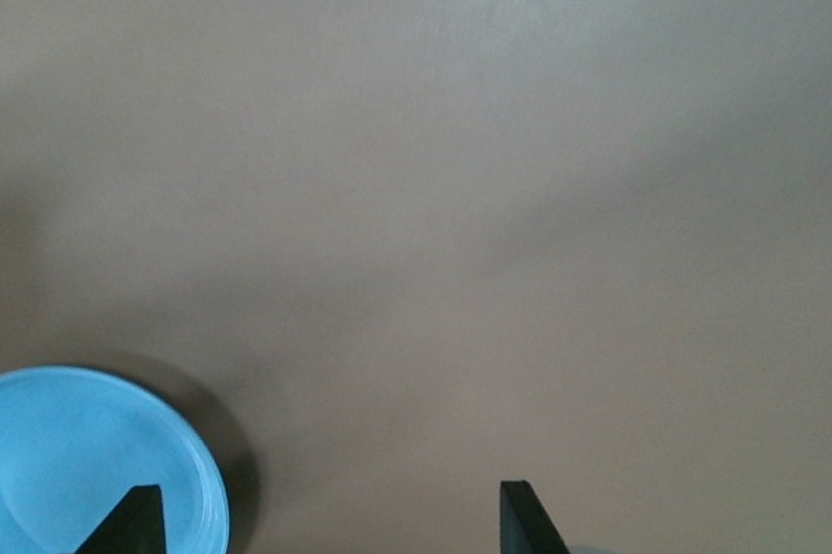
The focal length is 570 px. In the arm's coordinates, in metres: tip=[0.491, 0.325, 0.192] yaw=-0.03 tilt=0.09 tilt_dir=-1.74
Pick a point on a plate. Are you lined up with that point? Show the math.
Plate: at (31, 457)
Going straight down, the gripper lands at: (354, 317)
Gap right in the image: about -0.210 m
Gap up in the image: about -0.091 m
Image right, in the arm's axes = (cos(yaw), sin(yaw)) = (cos(-0.03), sin(-0.03)) = (1.000, -0.030)
Image up, in the arm's axes = (-sin(yaw), cos(yaw)) = (0.030, 1.000)
Move = gap right * image right + gap up * image up = -0.210 * (1.000, -0.030) + (-0.091) * (0.030, 1.000) = (-0.213, -0.085) m
Target = tip + move = (0.491, 0.325) + (-0.213, -0.085) = (0.278, 0.240) m
Length of the move = sqrt((-0.213)^2 + (-0.085)^2) = 0.229 m
Lined up (within 0.02 m)? 0.229 >= 0.02, so no
